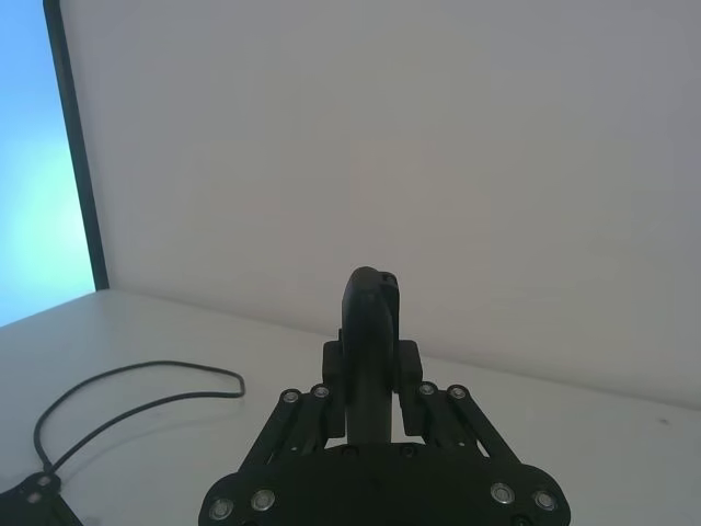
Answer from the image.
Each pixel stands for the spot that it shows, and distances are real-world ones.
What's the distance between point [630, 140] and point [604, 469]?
35.1 cm
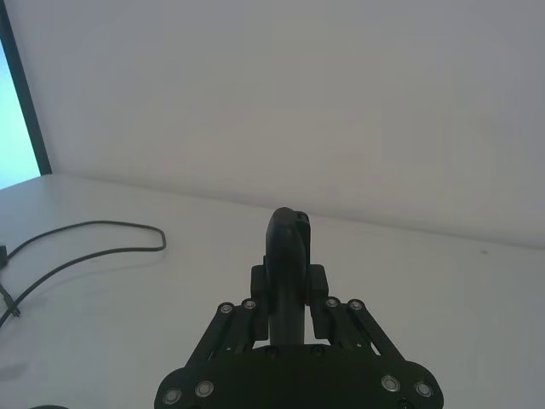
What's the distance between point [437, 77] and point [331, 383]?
50.5 cm
